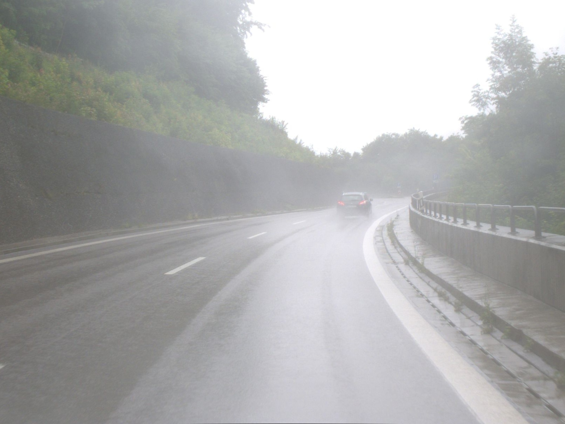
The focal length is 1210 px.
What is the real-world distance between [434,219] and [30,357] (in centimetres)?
2552

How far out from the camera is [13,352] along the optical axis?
11.3m

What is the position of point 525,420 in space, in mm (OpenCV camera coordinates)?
(1655, 1405, 8225)

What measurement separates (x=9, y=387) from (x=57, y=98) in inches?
1465

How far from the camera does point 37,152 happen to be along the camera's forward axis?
37121mm

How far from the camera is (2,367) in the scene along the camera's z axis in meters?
10.5

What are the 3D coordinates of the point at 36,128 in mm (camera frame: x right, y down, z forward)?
(-7772, -2626, 38215)

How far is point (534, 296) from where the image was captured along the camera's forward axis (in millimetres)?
15366

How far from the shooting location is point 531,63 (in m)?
50.5

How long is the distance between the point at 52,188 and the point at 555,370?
28.6 m

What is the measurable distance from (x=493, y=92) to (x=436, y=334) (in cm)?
4049

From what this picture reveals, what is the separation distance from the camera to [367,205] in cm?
6530

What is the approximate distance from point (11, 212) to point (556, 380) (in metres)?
24.2

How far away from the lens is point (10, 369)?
1032 centimetres

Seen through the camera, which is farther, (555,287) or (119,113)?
(119,113)

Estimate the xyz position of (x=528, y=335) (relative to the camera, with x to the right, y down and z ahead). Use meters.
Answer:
(2.47, 1.23, 12.14)

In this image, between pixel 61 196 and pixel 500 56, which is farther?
pixel 500 56

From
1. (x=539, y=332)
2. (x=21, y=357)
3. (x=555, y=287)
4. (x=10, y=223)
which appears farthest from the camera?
(x=10, y=223)

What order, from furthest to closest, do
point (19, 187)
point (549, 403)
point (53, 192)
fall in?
point (53, 192)
point (19, 187)
point (549, 403)

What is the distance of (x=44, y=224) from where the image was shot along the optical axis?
1382 inches

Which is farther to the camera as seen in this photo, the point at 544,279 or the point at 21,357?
the point at 544,279

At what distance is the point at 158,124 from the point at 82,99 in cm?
1566

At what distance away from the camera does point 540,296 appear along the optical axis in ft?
49.4
